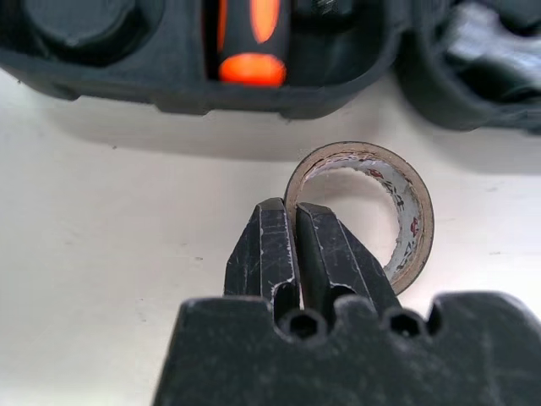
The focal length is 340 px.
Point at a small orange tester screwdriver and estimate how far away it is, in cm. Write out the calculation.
Pixel: (254, 27)
Edge pixels: (218, 43), (288, 43)
Size in the image = 288 - 218 = 70 px
Actual size ≈ 2.4 cm
Distance = focal length × actual size / size in the image = 340 × 2.4 / 70 = 11.7 cm
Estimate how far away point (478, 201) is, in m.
0.14
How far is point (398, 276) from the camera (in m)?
0.10
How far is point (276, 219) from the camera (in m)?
0.09
